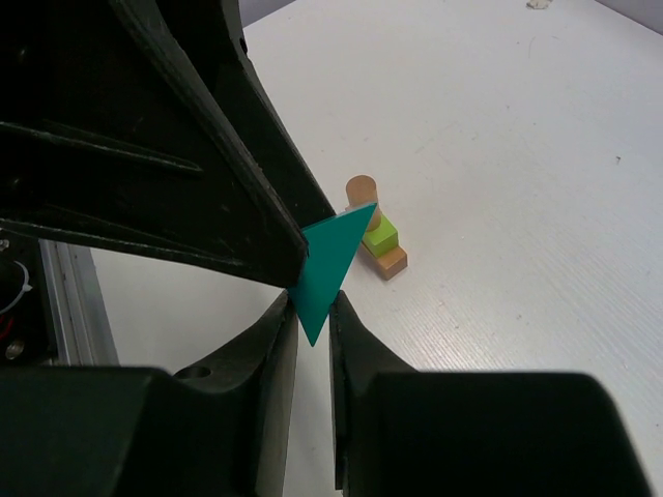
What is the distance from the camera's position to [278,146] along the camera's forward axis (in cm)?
14.5

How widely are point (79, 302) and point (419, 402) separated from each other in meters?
0.500

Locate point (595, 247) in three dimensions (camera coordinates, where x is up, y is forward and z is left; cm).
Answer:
(0.6, 36.3, -23.8)

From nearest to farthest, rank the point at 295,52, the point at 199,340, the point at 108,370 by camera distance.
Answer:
the point at 108,370 < the point at 199,340 < the point at 295,52

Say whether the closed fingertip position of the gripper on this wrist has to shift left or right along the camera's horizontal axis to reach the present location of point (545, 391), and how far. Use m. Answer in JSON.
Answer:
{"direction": "right", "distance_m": 0.024}

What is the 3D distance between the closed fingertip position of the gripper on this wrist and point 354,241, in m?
0.035

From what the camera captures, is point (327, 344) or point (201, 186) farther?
point (327, 344)

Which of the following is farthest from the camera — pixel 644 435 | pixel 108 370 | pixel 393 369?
pixel 644 435

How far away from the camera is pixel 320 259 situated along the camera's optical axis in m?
0.124

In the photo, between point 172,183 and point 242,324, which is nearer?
point 172,183

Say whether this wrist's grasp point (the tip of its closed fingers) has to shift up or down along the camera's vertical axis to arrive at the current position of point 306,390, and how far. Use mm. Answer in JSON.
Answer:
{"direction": "down", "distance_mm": 102}

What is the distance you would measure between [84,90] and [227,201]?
0.042m

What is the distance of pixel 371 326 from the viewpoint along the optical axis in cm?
36.9

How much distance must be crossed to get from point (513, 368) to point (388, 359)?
28.9cm

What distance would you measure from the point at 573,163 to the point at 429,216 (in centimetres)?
15.7

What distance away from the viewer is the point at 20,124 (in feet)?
0.307

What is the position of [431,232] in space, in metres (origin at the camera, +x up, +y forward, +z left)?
(0.022, 0.402, -0.099)

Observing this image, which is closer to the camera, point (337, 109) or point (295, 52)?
point (337, 109)

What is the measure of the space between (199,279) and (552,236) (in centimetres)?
35.2

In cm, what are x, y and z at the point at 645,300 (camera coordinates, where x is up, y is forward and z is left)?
(-3.8, 33.4, -26.2)

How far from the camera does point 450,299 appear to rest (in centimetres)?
36.7

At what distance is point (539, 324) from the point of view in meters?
0.342

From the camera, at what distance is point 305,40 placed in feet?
1.931

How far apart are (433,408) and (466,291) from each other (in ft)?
1.163

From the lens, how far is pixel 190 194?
10.2 centimetres

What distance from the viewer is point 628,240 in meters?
0.360

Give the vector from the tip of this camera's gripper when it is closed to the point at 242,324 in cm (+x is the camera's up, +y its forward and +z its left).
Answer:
(-5.1, 24.4, 8.0)
